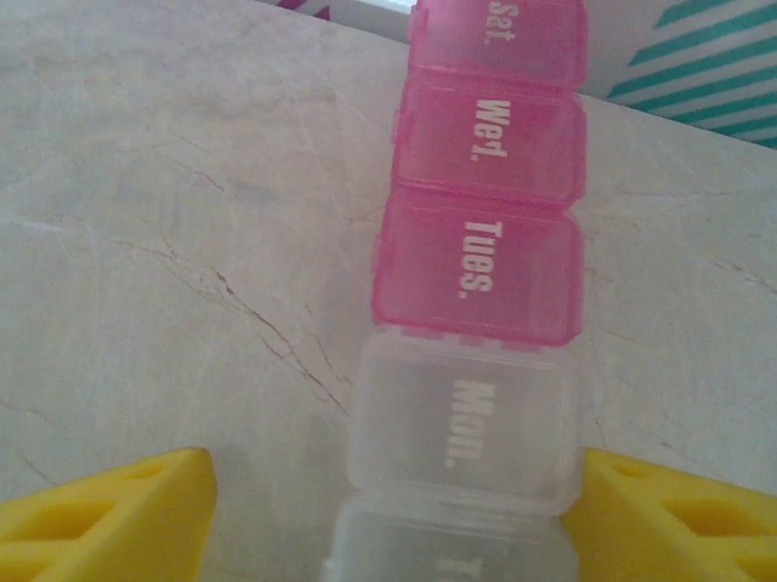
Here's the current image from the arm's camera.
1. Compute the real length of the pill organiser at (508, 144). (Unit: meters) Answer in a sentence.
It's 0.038 m long.
